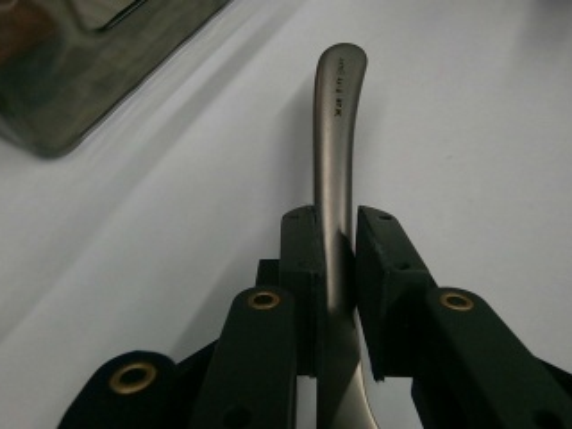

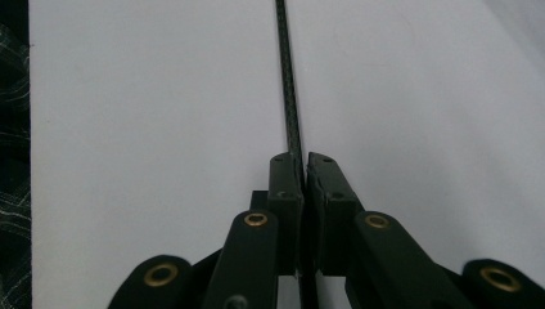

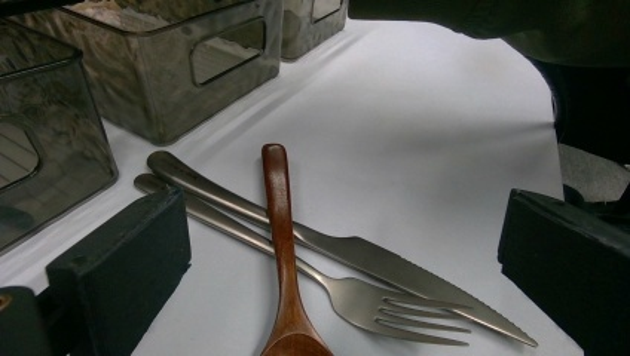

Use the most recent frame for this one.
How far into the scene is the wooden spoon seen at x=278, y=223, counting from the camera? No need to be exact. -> 17 centimeters
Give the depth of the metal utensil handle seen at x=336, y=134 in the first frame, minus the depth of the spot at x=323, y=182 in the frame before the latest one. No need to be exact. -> 4 centimeters
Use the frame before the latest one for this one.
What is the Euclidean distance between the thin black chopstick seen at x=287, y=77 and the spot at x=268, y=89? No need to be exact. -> 1 centimeter
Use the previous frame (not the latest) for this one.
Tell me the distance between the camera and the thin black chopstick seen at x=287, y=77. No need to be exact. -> 13 centimeters
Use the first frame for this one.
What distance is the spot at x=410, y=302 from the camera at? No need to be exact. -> 7 centimeters
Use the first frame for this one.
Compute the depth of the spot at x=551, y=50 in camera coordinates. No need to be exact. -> 20 centimeters
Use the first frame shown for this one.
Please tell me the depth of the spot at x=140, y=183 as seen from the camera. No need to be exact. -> 15 centimeters
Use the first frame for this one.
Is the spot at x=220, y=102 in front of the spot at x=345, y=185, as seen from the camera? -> no
